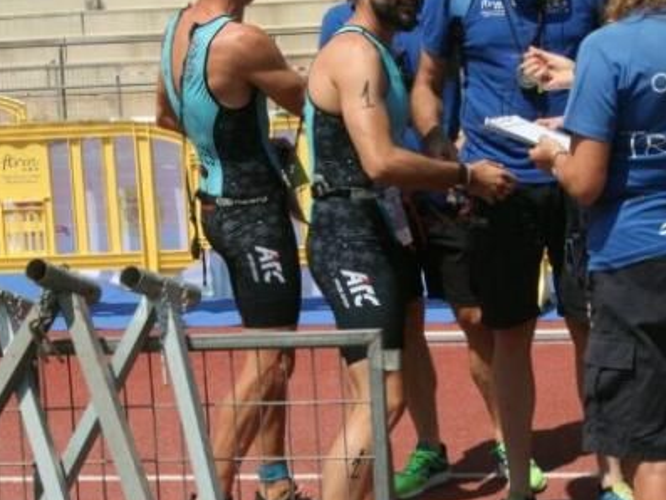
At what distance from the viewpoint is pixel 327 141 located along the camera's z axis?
5.57 m

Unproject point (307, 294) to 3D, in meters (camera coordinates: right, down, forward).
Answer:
(-0.17, 0.30, 11.63)

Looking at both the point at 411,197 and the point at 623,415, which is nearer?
the point at 623,415

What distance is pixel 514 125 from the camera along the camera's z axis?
186 inches

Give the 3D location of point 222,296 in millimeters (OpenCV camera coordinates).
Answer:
(-737, 307, 11530)

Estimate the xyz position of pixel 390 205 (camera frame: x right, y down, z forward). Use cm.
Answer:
(19, -15, 555)

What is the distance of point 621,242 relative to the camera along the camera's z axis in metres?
4.42

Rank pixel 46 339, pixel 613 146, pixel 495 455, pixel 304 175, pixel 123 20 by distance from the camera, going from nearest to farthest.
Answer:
pixel 46 339 → pixel 613 146 → pixel 495 455 → pixel 304 175 → pixel 123 20

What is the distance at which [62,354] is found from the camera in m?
3.84

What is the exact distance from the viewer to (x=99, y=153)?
11.0 meters

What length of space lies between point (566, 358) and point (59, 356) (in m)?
5.77

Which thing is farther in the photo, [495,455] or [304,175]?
[304,175]

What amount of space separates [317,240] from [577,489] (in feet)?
6.00

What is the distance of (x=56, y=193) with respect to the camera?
443 inches

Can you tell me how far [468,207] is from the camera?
18.9 ft

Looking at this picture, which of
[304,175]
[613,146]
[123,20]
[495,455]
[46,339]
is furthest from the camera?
[123,20]

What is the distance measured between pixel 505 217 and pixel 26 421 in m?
2.54

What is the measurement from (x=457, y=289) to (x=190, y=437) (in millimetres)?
2447

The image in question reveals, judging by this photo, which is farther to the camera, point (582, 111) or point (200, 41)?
point (200, 41)

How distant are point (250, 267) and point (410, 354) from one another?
90 centimetres

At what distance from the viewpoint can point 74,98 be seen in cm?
2812

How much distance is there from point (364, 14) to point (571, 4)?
876mm
